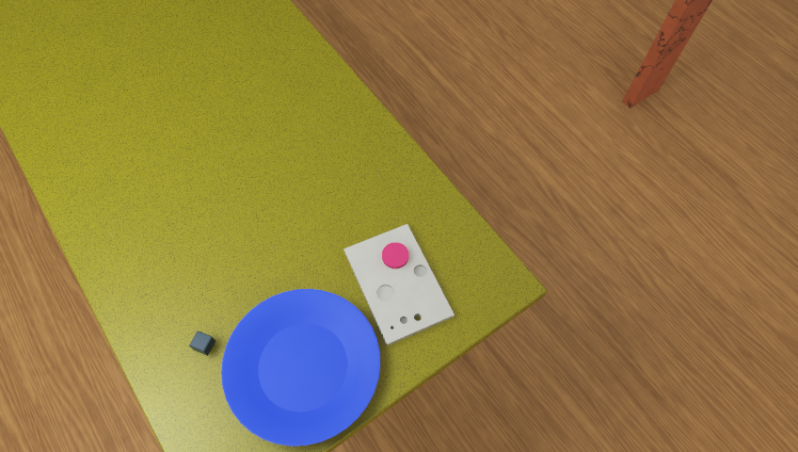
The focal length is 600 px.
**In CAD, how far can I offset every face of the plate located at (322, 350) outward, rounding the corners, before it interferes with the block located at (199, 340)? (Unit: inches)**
1.0

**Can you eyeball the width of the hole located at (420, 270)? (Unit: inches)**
0.9

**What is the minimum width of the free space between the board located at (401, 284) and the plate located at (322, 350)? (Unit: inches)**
0.7

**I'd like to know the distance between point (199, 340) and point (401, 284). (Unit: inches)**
12.8

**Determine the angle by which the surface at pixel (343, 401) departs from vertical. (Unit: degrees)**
69

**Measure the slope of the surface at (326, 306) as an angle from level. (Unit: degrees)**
26

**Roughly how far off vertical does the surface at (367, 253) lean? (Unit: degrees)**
90

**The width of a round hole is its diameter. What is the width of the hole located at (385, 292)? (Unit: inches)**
1.1

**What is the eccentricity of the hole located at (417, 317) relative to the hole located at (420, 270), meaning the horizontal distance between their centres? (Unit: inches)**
3.2

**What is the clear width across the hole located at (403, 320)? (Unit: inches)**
0.5

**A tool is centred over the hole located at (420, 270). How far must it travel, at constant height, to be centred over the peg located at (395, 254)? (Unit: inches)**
1.9

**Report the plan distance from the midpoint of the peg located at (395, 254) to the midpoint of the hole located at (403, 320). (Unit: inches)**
4.4

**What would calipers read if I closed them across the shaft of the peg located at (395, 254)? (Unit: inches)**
1.8

